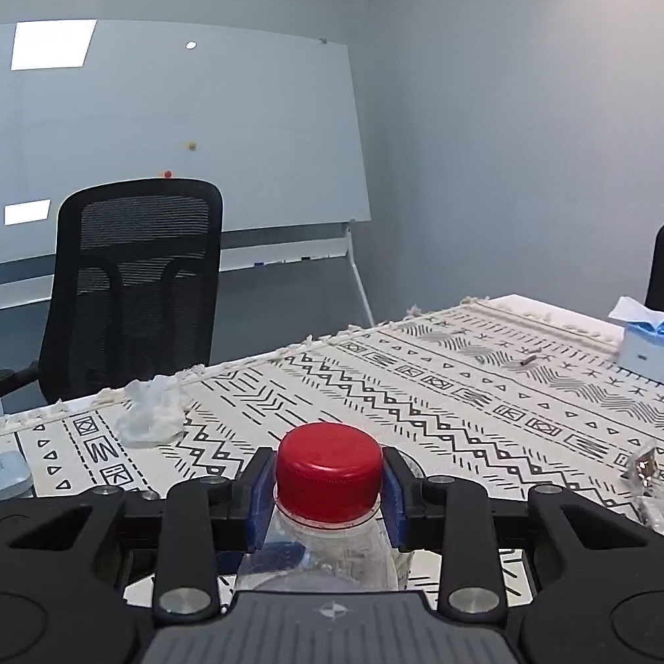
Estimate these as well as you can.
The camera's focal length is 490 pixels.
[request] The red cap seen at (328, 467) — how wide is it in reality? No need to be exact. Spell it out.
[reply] Three centimetres
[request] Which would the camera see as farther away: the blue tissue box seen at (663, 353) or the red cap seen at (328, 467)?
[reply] The blue tissue box
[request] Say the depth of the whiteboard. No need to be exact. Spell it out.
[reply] Two hundred ten centimetres
